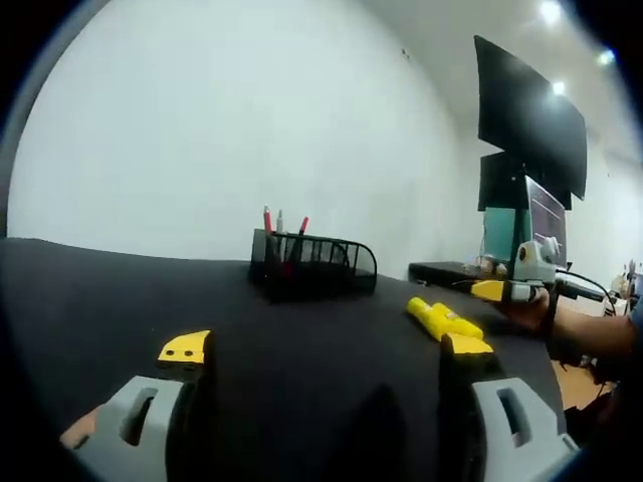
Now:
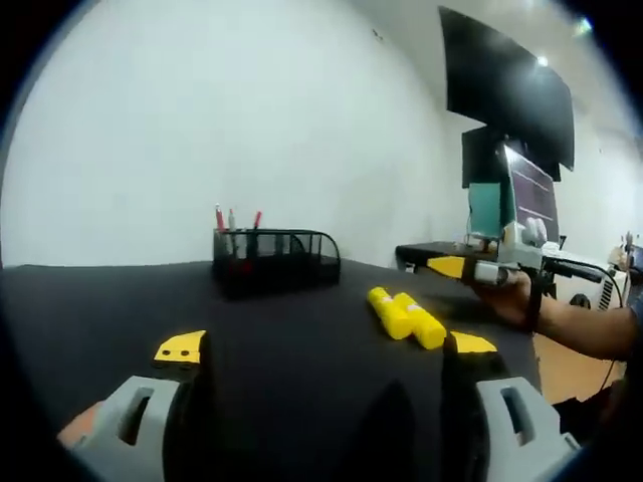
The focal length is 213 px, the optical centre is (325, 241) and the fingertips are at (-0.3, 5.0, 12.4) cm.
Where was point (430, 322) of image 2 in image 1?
[471, 327]
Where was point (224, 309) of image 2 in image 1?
[265, 312]
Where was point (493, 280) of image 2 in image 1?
[526, 299]
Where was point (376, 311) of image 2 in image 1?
[419, 319]
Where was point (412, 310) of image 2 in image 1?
[452, 318]
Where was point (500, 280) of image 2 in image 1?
[530, 298]
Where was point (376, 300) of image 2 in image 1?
[417, 309]
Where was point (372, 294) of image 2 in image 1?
[412, 304]
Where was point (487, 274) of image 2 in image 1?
[522, 294]
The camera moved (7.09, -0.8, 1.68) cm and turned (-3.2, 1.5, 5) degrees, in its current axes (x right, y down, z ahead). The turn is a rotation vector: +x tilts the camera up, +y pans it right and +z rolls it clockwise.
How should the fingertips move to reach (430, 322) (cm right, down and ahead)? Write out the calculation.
In image 1: (471, 327)
Lens distortion: too large to triangulate
Estimated depth: about 19.9 cm
Right of the camera: about 11.4 cm
Down from the camera: about 8.7 cm
From the fingertips = (right, down, depth) - fingertips = (11.4, 8.7, 19.9) - (-0.3, 5.0, 12.4) = (11.7, 3.7, 7.5) cm
Would the fingertips close on that exact spot? no
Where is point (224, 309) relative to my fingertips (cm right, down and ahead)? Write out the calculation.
In image 1: (265, 312)
Lens distortion: too large to triangulate
Estimated depth: about 25.6 cm
Right of the camera: about -13.8 cm
Down from the camera: about 9.3 cm
From the fingertips = (right, down, depth) - fingertips = (-13.8, 9.3, 25.6) - (-0.3, 5.0, 12.4) = (-13.5, 4.3, 13.2) cm
Would the fingertips close on that exact spot? no
